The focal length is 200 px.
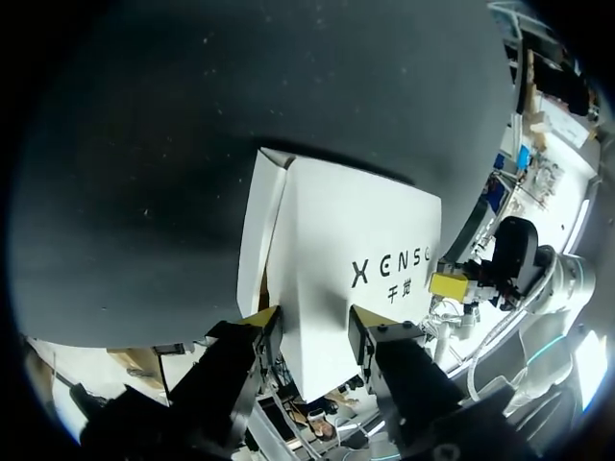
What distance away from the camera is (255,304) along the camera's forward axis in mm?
140

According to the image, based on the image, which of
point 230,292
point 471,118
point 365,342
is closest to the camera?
point 365,342

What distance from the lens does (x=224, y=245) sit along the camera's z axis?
138 mm

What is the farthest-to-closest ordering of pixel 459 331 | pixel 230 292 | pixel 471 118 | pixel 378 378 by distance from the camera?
1. pixel 459 331
2. pixel 471 118
3. pixel 230 292
4. pixel 378 378

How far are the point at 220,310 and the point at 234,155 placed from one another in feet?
0.482

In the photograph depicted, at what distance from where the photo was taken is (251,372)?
60mm

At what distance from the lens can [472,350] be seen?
3.073 meters

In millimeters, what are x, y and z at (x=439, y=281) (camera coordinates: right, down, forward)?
(159, 57, 223)

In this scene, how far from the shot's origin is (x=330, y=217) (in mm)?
110

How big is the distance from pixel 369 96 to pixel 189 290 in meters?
0.212

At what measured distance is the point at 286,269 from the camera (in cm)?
10.7

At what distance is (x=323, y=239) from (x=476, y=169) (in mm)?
450

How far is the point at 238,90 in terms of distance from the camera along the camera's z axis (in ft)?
0.269

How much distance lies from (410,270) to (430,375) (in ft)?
0.470

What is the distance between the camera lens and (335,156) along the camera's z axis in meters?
0.143

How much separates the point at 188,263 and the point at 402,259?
0.175 meters

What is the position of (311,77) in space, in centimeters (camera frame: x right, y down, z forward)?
(-0.3, -9.9, 9.6)

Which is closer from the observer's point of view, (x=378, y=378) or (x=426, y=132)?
(x=378, y=378)

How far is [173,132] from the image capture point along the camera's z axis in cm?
7.6

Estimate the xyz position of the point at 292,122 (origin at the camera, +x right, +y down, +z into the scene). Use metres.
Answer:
(-0.015, -0.072, 0.111)

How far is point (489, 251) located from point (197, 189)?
15.594 feet

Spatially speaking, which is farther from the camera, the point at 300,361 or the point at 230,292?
the point at 230,292

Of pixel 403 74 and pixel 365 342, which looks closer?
pixel 365 342
